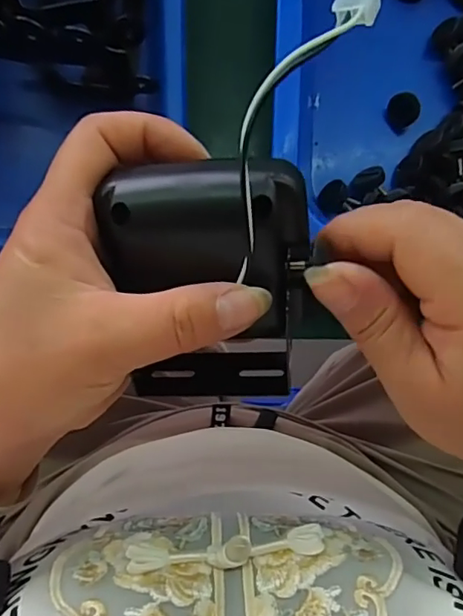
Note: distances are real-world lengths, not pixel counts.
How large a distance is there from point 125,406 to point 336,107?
0.30m

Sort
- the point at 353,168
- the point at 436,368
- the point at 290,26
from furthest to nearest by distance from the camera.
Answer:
1. the point at 353,168
2. the point at 290,26
3. the point at 436,368

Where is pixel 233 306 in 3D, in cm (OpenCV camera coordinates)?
(0.1, 0.0, 17.7)

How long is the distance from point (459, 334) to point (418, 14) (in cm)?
22.1

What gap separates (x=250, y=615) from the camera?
0.626ft

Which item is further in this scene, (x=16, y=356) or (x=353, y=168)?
(x=353, y=168)

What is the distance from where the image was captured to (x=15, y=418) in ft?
0.58

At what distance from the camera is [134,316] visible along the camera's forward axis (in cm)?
16.9

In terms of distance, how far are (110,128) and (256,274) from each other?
68 millimetres

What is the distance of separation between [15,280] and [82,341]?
0.03m

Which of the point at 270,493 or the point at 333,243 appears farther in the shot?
the point at 270,493

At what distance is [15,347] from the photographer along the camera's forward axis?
0.17 meters

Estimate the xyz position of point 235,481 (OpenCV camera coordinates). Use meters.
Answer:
(0.002, 0.094, 0.289)

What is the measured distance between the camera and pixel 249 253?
0.18 m

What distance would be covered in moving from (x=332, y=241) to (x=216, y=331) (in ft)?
0.16

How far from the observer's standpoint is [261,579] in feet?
0.66

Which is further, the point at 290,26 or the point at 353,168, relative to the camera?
the point at 353,168

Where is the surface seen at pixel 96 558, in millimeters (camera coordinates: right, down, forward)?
(-52, 97, 208)

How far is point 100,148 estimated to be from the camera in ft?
0.61

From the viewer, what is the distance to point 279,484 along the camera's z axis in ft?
0.94

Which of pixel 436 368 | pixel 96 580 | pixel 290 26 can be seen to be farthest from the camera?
pixel 290 26

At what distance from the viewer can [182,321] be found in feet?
0.56

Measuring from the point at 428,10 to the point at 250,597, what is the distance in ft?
1.00
